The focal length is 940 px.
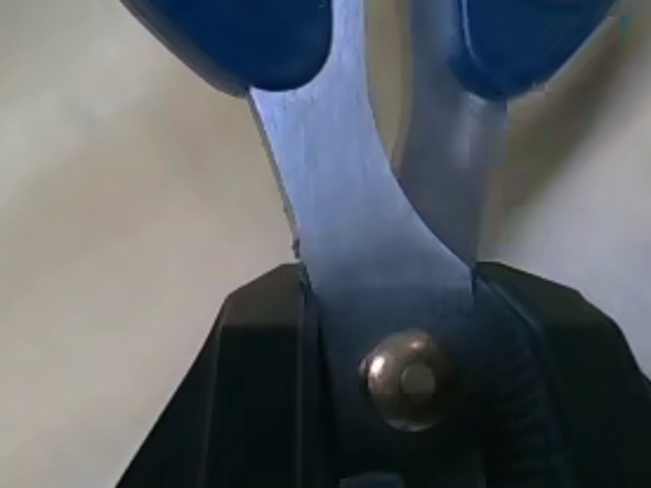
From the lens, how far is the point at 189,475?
0.219ft

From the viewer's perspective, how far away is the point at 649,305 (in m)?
0.132

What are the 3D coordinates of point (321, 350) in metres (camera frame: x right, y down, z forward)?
(0.000, 0.010, 0.088)

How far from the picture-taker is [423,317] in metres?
0.089

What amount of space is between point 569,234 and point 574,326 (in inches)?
2.39

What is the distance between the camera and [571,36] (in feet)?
0.314

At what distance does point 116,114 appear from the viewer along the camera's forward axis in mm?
166

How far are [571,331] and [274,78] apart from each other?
0.035 meters

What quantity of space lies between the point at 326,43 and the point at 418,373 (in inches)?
1.27

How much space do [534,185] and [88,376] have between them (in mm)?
79

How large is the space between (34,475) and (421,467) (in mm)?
89

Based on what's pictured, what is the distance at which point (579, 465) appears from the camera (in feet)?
0.217

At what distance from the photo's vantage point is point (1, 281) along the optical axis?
165mm

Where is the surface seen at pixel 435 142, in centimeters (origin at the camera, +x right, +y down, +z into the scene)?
(1.1, -1.0, 9.2)

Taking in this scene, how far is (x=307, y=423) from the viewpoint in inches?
2.74

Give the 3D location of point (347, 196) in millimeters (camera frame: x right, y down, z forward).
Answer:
(2, -5, 89)

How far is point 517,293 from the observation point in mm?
85
